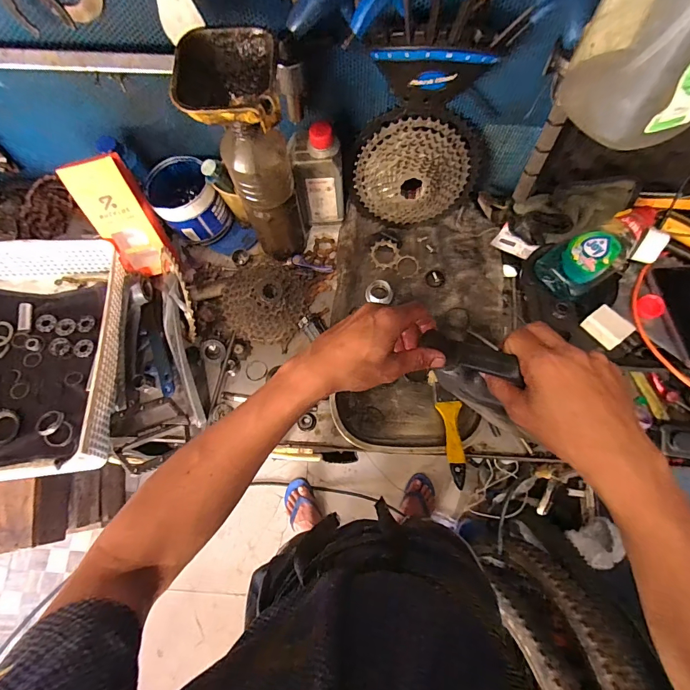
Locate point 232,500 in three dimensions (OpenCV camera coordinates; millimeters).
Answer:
(-102, 142, 346)

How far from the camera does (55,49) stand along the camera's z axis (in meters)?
0.421

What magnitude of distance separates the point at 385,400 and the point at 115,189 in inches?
19.05

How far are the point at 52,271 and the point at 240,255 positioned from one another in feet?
0.961

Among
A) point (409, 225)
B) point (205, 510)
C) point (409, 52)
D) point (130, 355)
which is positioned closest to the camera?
point (205, 510)

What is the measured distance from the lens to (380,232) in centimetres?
64.1

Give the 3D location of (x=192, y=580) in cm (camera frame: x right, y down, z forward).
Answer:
(-48.8, 75.1, 121.7)

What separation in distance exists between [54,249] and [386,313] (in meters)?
0.532

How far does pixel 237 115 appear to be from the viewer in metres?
0.340

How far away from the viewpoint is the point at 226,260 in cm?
63.6

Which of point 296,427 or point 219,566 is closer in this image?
point 296,427

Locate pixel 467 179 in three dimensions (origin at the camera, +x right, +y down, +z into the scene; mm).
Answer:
(183, -248, 569)

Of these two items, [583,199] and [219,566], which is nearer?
[583,199]

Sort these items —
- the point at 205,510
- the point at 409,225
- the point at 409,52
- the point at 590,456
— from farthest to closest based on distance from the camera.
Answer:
the point at 409,225
the point at 409,52
the point at 205,510
the point at 590,456

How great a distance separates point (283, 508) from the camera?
4.369 ft

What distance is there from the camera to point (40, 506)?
993mm

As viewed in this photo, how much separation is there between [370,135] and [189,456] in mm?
459

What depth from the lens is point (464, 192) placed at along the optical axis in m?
0.591

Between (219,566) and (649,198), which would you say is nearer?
(649,198)

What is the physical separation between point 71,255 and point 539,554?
1.095 meters

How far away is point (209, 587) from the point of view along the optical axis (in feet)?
4.053

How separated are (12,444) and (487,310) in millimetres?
700

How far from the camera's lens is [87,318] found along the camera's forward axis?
23.38 inches
